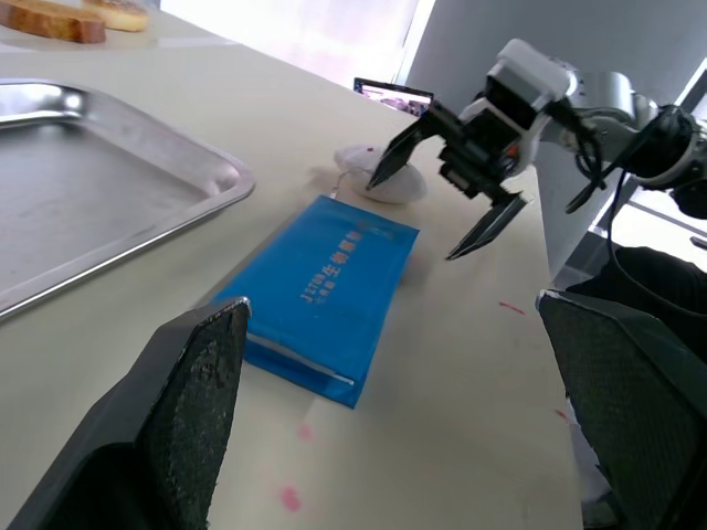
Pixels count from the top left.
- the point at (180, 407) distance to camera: 6.5 centimeters.
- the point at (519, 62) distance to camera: 30.0 centimeters.
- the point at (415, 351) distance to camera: 26.1 centimeters.
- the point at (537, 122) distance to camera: 31.5 centimeters.
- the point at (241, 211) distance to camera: 33.2 centimeters.
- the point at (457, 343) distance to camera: 27.7 centimeters.
